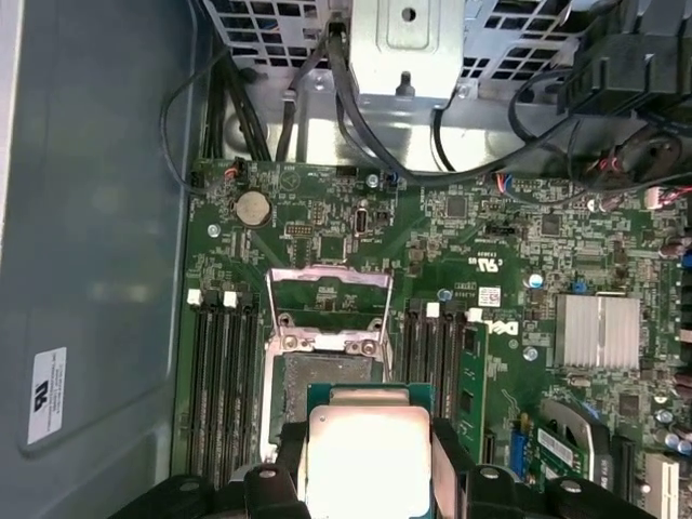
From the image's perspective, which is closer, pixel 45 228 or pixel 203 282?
pixel 45 228

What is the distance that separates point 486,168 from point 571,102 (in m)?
0.06

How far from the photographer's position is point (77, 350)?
0.533ft

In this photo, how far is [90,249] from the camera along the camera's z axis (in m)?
0.17

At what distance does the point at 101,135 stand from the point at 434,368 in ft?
0.67

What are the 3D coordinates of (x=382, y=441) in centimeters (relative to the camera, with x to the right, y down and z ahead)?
(1.3, 6.0, 14.3)

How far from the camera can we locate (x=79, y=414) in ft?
0.54

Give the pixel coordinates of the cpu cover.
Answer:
(331, 278)

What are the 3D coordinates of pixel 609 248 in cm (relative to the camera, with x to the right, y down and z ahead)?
(16.2, -1.0, 25.9)

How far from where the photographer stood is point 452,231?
260 mm

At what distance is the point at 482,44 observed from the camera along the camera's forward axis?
9.17 inches

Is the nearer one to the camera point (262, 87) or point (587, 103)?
point (587, 103)

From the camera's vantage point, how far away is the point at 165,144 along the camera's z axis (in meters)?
0.22

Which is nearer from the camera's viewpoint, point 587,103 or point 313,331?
point 587,103

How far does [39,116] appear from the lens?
13.1 centimetres

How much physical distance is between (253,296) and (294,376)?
5.3 centimetres

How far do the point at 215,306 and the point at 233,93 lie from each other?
13.5 centimetres

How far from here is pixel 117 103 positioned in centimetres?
18.0
